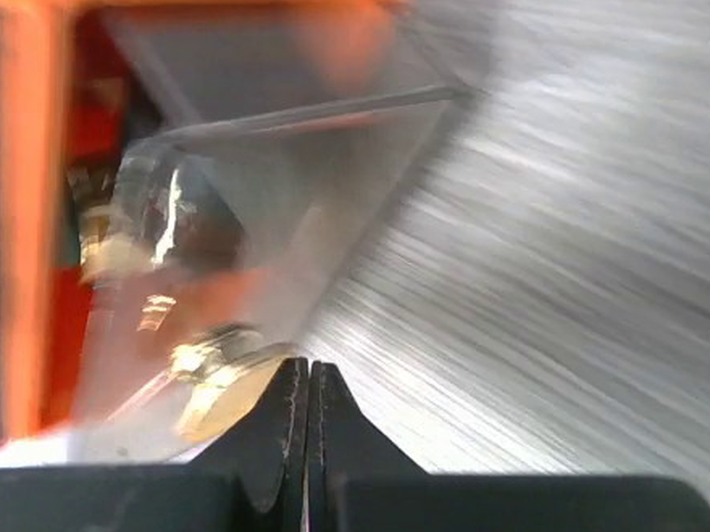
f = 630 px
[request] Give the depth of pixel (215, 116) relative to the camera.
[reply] Roughly 4.1in from the viewpoint.
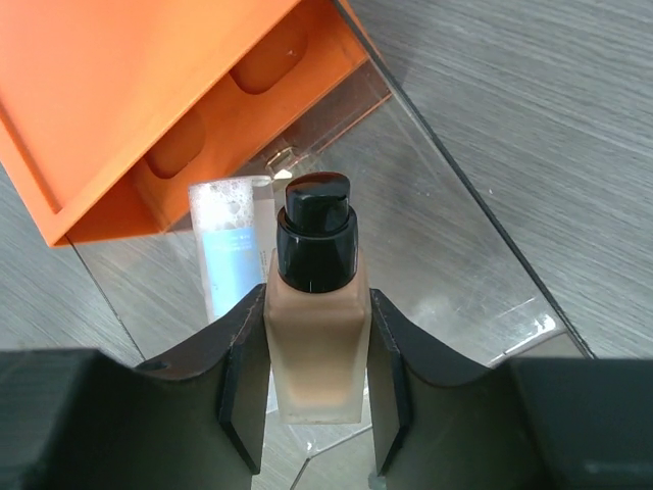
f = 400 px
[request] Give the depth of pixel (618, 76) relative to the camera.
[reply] Roughly 8.7in from the viewpoint.
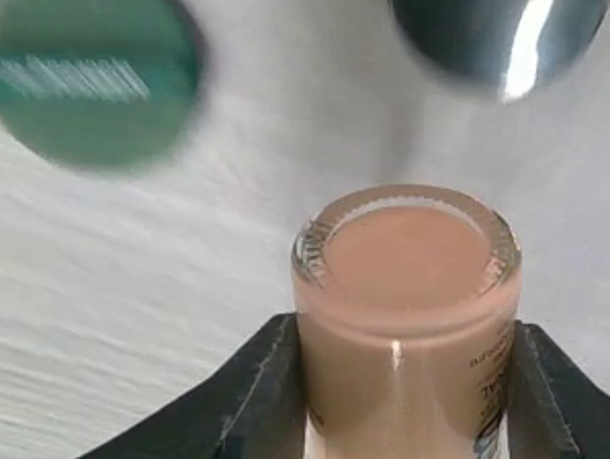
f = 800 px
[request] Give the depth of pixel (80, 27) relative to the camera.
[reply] Roughly 7.5in from the viewpoint.
